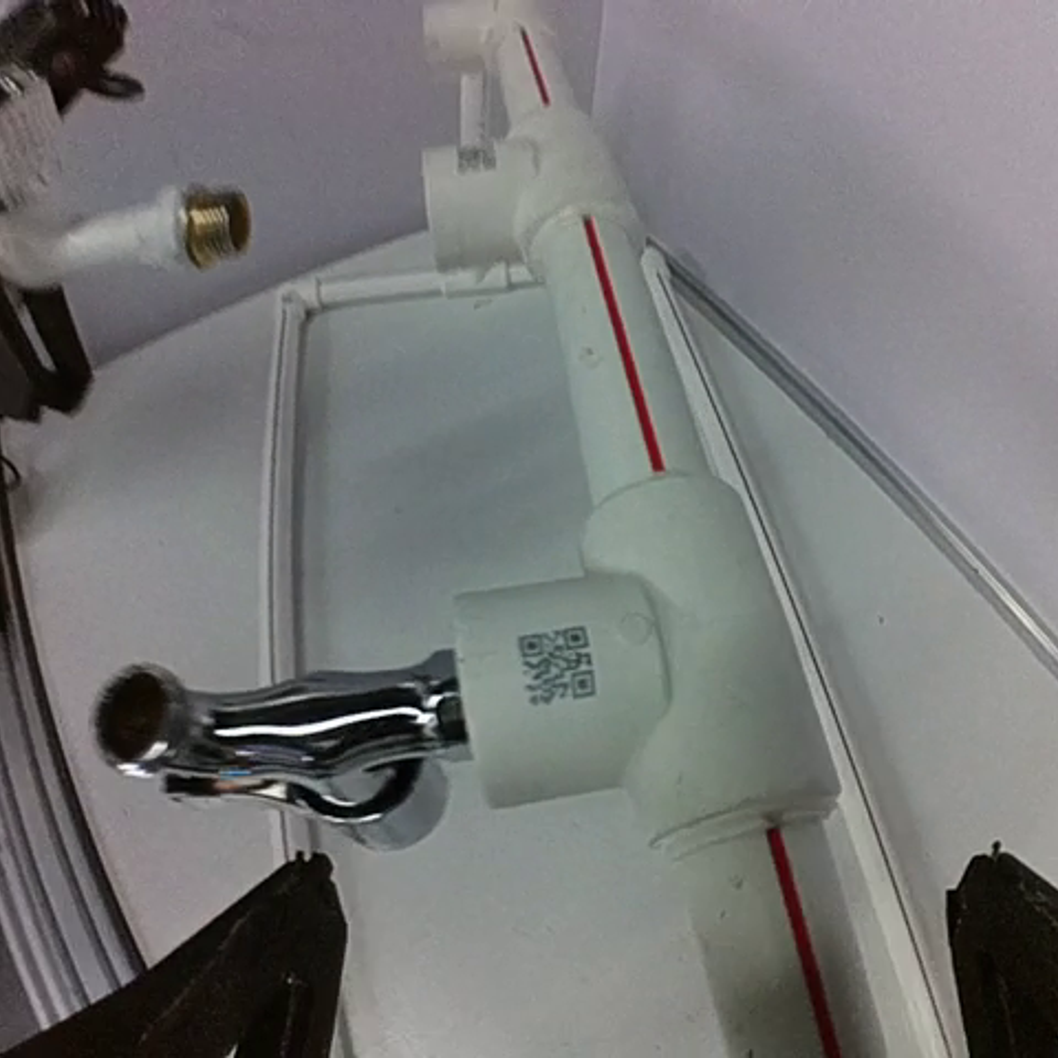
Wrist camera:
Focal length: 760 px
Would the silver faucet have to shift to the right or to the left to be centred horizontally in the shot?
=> Right
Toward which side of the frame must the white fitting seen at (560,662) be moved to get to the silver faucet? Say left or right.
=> Left
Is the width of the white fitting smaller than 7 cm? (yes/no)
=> Yes
